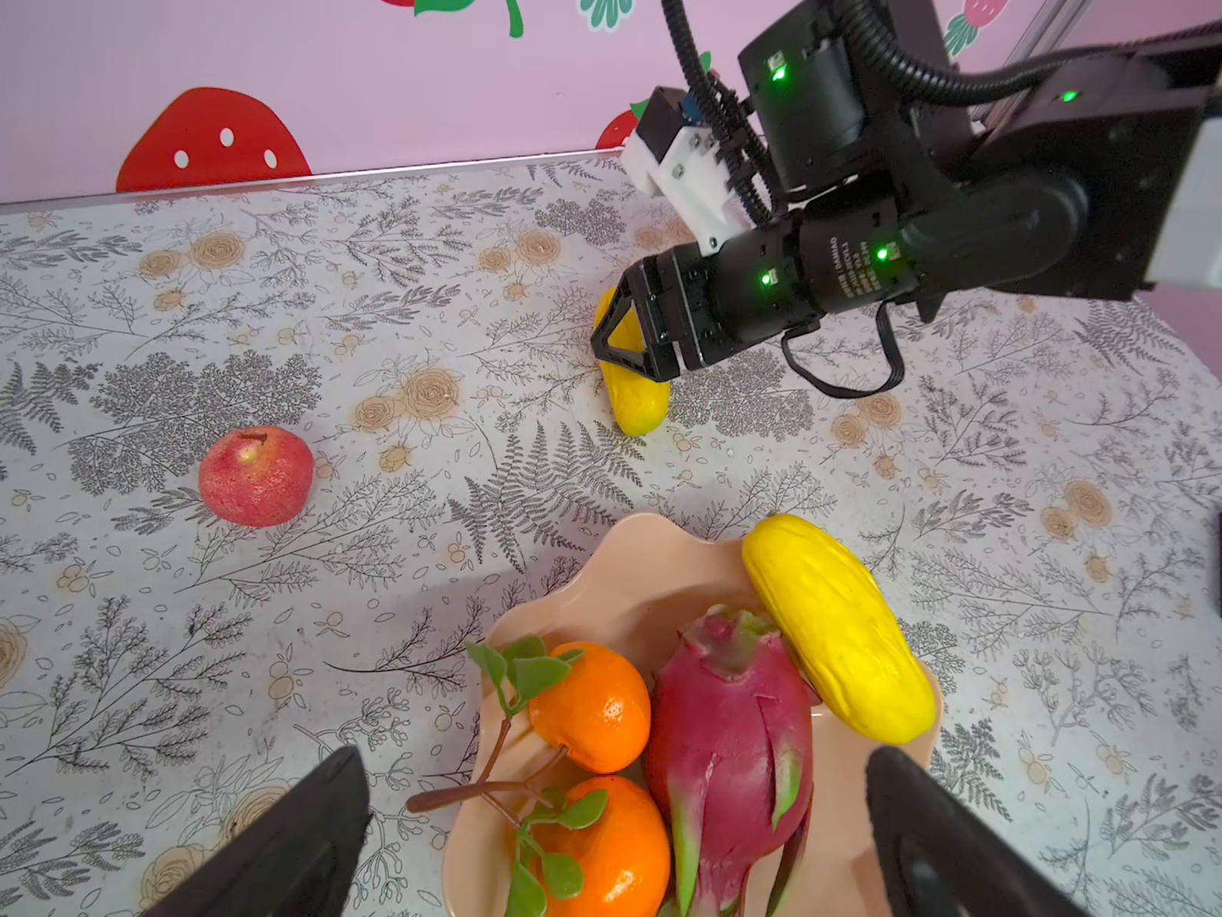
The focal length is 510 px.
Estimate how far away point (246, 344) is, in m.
0.39
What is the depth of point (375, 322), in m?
0.41
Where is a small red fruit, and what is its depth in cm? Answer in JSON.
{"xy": [258, 463], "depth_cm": 29.8}
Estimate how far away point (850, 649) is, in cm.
24.1
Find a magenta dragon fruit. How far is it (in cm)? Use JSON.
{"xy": [727, 756], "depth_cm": 22.4}
